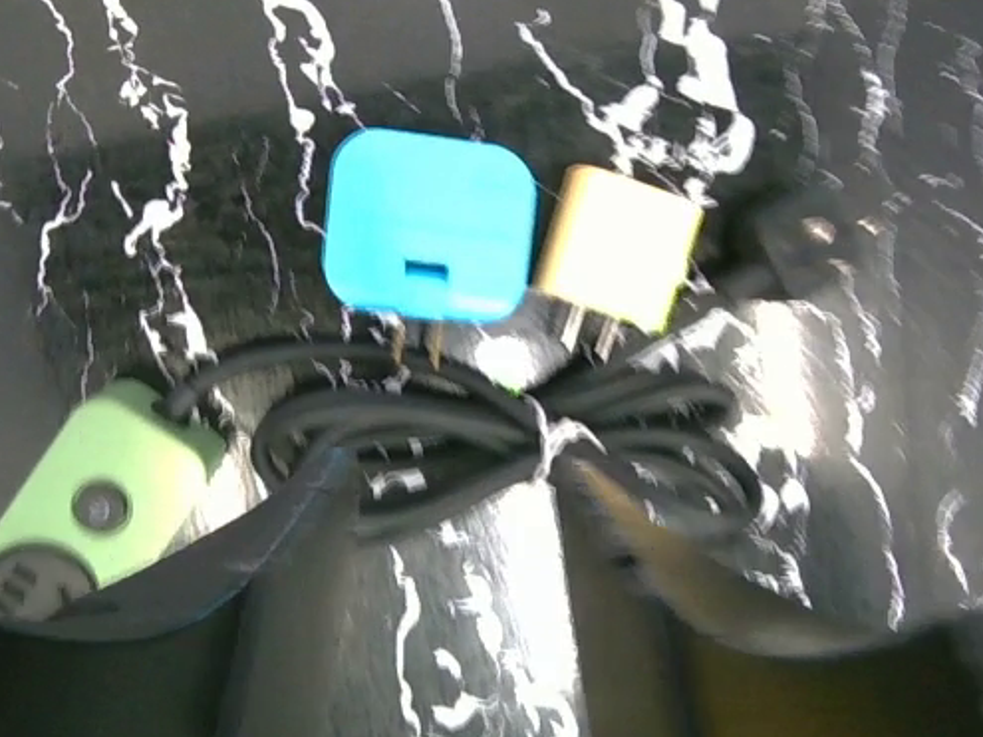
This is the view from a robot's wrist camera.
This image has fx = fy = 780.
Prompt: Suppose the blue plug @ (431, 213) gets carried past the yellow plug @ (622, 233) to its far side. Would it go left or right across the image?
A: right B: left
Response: A

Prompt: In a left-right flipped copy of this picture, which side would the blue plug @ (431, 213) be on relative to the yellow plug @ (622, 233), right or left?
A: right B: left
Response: A

